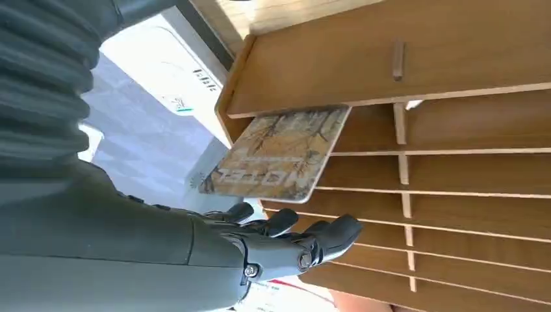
Q: Please report the distance between the lens and the spot at (459,89). Give it in inches.
A: Approximately 4 inches.
Q: Does the camera see the spot at (479,47) at a greater distance than the spot at (452,111)? Answer yes or no.
A: No.
Q: Which one's further back, the spot at (490,254) or the spot at (420,59)?
A: The spot at (490,254).
Q: The spot at (347,202) and the spot at (354,123): which one is nearer to the camera?
A: The spot at (354,123).
Q: Distance of the spot at (347,202) relative to the spot at (459,89) in inches?
A: Approximately 4 inches.
Q: Judging from the image, how far is the spot at (479,47) from the spot at (490,254) in inches?
A: Approximately 4 inches.
